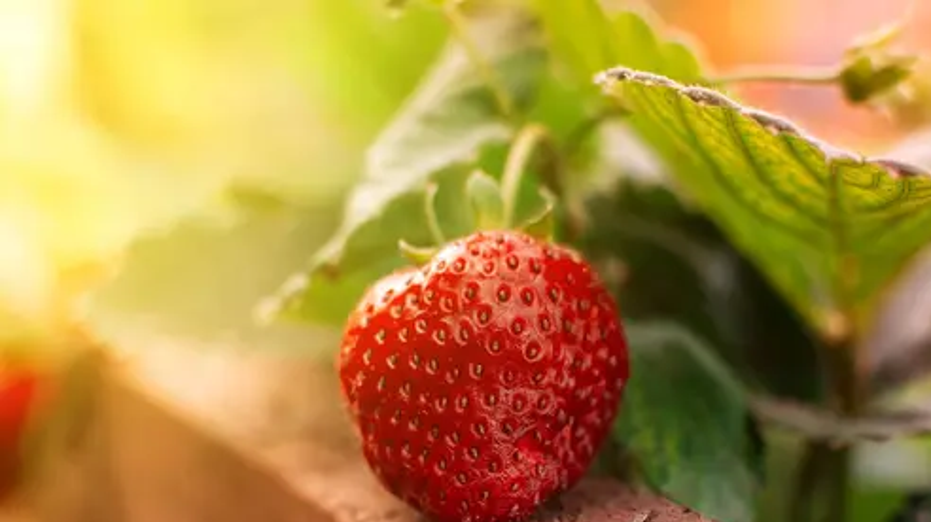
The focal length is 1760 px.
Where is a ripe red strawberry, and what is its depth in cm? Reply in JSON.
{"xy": [483, 379], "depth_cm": 19.1}
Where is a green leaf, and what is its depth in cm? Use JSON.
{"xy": [854, 193], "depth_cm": 20.3}
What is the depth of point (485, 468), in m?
0.193
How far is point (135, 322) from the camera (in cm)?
25.4
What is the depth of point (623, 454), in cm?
21.4
